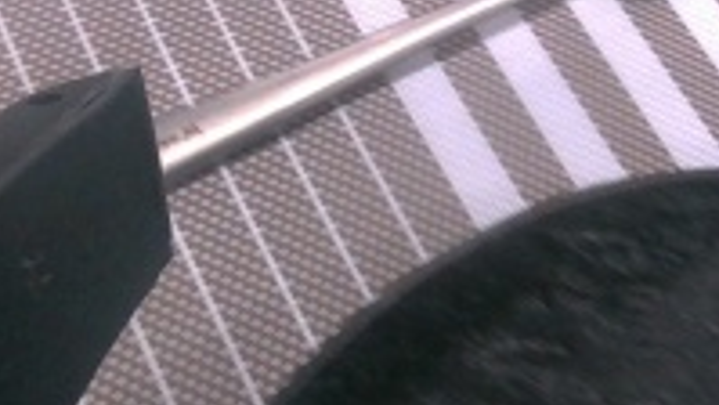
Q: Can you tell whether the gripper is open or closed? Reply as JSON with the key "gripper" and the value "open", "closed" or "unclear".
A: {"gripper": "unclear"}
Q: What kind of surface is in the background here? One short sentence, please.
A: It is a brownish-grey woven surface with white stripes.
Q: Depth estimate for the spot at pixel 352,92, please.
A: roughly 16.2 cm
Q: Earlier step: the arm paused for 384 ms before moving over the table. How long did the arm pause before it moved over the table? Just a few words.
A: 384 ms
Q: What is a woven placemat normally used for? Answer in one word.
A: Dining
Q: Is the gap between the camera and the spot at pixel 175,327 smaller than 30 cm? (Y/N)
A: Y
